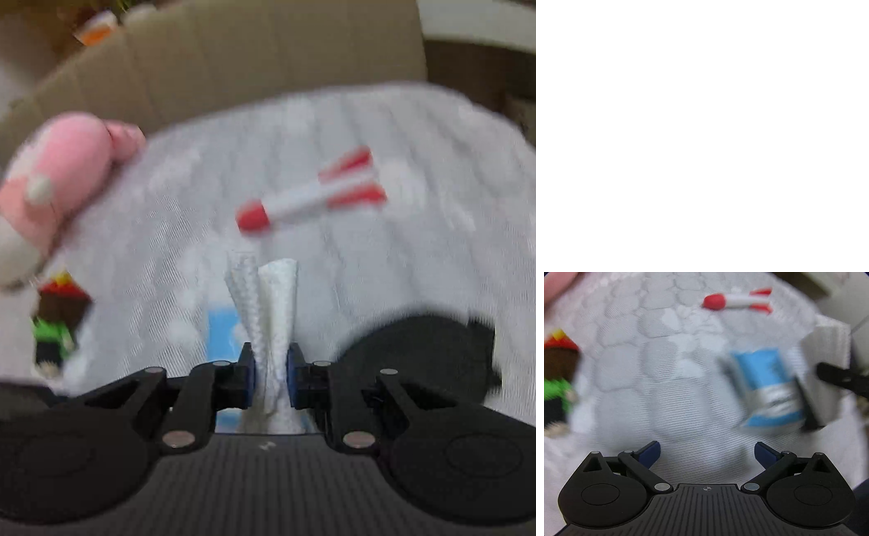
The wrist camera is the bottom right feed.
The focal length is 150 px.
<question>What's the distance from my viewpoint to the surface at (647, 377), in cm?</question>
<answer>17.5 centimeters.</answer>
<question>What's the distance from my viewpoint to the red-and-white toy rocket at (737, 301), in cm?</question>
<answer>23.7 centimeters.</answer>
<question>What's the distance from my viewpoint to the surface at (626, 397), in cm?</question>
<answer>16.2 centimeters.</answer>
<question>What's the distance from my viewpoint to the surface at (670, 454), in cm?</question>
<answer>15.7 centimeters.</answer>
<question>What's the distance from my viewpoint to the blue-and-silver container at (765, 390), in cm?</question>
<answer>16.0 centimeters.</answer>
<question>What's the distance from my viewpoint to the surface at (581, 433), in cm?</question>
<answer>13.1 centimeters.</answer>
